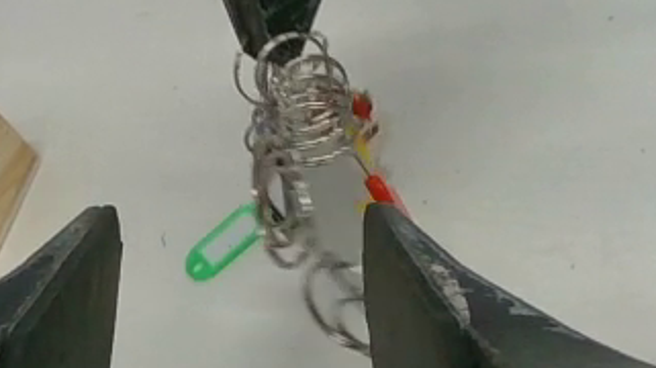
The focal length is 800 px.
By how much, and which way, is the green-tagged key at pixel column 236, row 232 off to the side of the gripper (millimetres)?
4 mm left
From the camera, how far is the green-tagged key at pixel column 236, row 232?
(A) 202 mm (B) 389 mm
(B)
